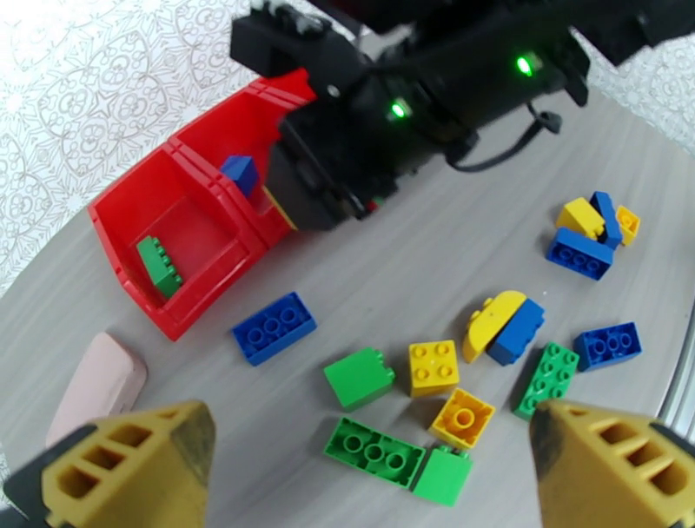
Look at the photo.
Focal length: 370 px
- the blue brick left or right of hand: left
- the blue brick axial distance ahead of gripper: 17.2 centimeters
